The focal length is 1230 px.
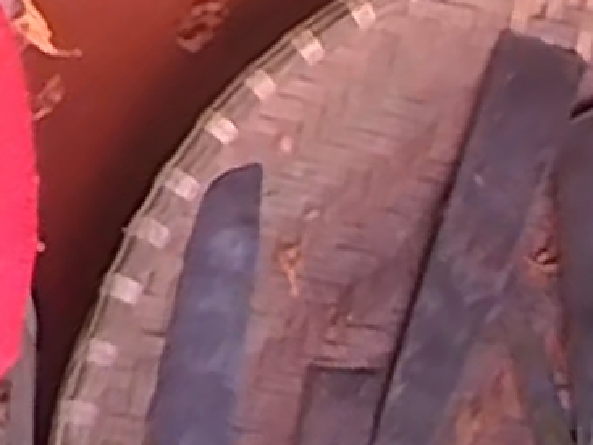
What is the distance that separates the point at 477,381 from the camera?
0.355 meters

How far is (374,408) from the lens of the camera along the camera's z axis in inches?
13.65

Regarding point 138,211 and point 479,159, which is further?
point 479,159

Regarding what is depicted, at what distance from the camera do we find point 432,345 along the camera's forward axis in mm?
354

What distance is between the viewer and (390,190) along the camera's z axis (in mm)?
363

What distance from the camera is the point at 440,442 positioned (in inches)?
13.76

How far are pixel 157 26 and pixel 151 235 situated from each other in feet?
0.247

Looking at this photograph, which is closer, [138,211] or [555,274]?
[138,211]

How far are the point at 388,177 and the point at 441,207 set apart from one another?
0.017 metres

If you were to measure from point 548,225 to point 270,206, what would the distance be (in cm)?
8.0

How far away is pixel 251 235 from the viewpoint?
34.7 cm

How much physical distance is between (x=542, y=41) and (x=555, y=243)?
2.33 inches

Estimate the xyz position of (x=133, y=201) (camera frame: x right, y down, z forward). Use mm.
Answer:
(-43, -6, 327)

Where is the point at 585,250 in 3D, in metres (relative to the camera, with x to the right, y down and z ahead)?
(0.082, 0.008, 0.367)

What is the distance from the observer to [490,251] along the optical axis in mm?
359

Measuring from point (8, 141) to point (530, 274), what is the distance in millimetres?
202

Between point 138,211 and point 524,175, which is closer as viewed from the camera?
point 138,211

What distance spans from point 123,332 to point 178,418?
1.17 inches

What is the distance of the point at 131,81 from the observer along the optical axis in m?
0.359

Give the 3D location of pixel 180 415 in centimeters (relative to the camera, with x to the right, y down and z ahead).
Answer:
(-3.1, 5.2, 33.2)

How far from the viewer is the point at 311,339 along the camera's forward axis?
0.351m
